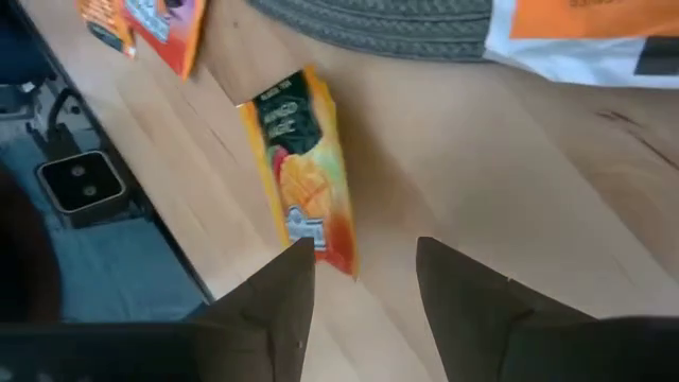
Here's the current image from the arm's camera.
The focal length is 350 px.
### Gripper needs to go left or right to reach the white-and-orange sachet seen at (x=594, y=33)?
right

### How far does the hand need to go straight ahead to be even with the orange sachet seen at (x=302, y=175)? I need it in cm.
2.6 centimeters

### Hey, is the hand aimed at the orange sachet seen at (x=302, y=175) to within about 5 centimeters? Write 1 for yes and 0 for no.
1

